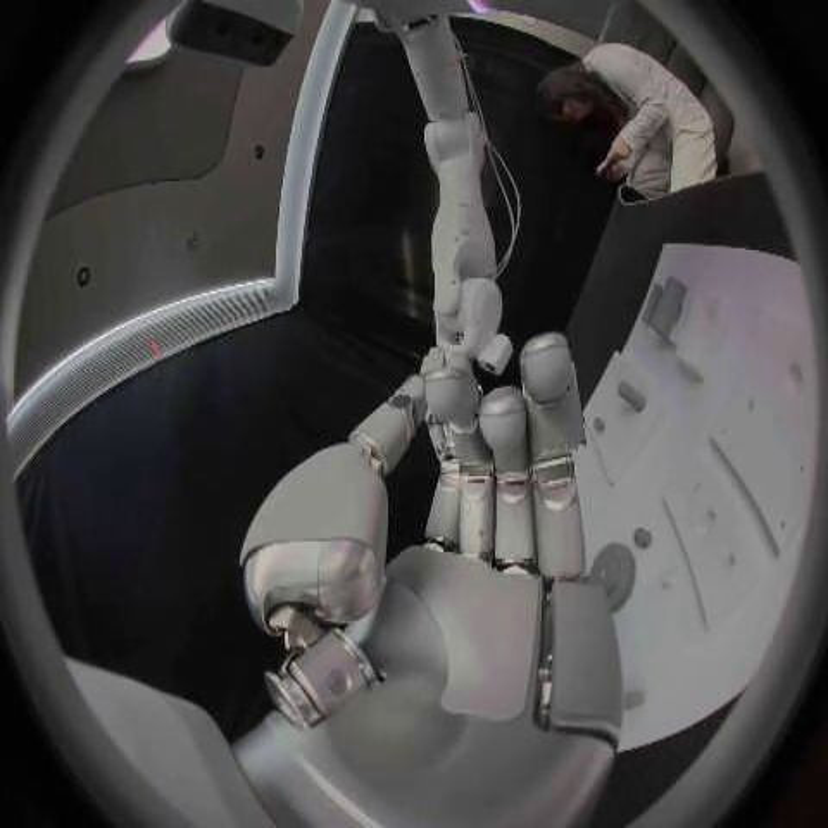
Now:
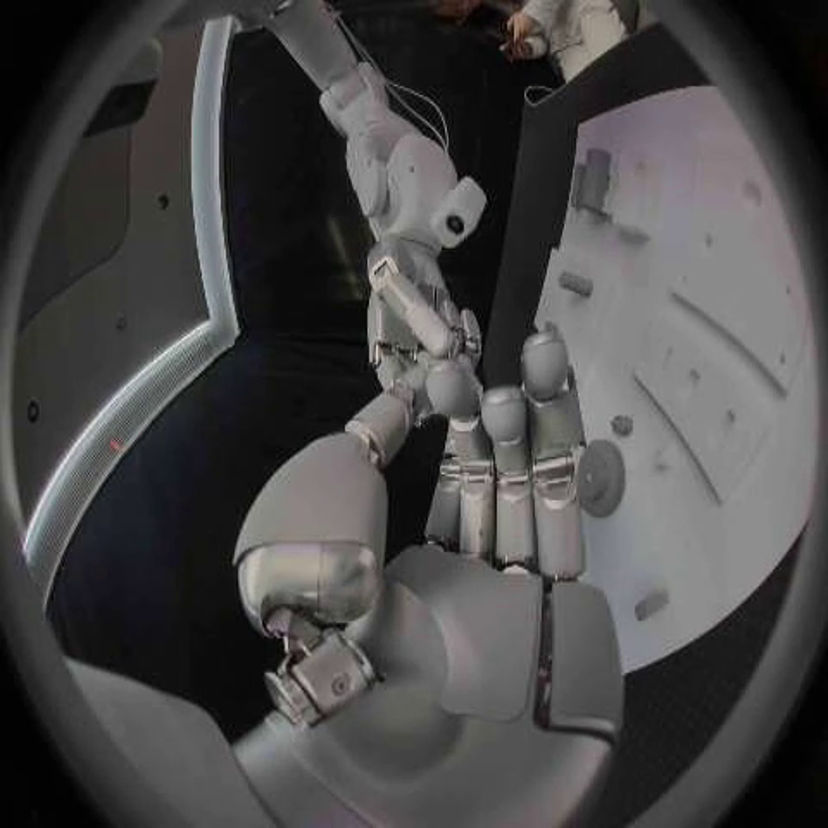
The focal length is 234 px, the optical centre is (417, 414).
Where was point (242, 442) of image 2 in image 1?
[273, 404]
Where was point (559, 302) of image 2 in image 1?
[612, 405]
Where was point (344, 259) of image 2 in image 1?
[408, 276]
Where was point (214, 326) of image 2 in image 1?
[276, 286]
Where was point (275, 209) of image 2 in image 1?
[359, 203]
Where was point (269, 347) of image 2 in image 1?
[321, 328]
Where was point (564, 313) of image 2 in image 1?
[614, 417]
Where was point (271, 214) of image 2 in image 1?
[355, 207]
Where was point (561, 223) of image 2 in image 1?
[628, 331]
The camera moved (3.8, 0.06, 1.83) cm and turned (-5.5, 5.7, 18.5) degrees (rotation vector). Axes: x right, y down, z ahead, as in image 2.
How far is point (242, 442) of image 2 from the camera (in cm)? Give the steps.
Match in image 1: (273, 404)
Lens distortion: too large to triangulate
Depth by eye ≈ 84.3 cm
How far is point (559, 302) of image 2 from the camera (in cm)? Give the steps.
Match in image 1: (612, 405)
Lens distortion: too large to triangulate
Depth by eye ≈ 27.2 cm
